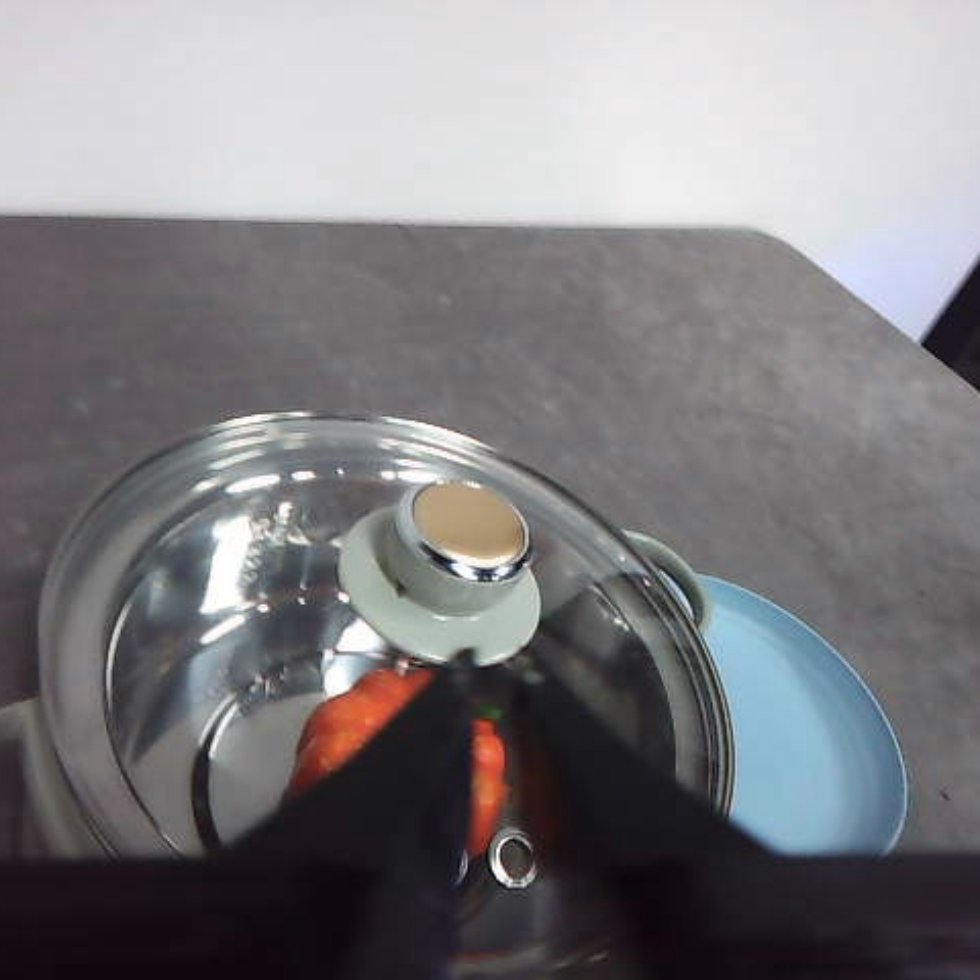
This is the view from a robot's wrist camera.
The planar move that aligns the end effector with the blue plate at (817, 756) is 18.2 cm to the right and 25.2 cm down.
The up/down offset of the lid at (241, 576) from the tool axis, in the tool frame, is 9.3 cm down.
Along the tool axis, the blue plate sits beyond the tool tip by 32.5 cm.
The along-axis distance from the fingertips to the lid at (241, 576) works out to 22.7 cm.
